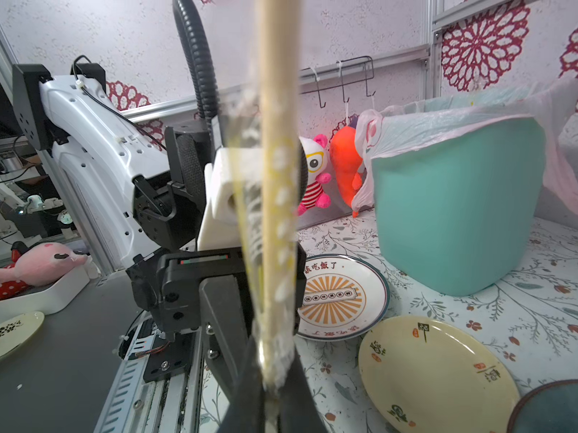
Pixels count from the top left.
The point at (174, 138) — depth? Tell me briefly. The distance between the lens and the point at (174, 138) is 183 millimetres.
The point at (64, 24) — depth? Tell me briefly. The distance between the lens and the point at (64, 24) is 489 millimetres.
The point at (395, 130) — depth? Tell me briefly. The distance between the lens and the point at (395, 130) is 345 millimetres.
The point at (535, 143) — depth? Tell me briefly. The distance between the lens and the point at (535, 143) is 299 millimetres.
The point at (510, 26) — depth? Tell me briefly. The distance between the lens and the point at (510, 26) is 543 millimetres.
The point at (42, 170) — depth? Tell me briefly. The distance between the lens and the point at (42, 170) is 639 millimetres.
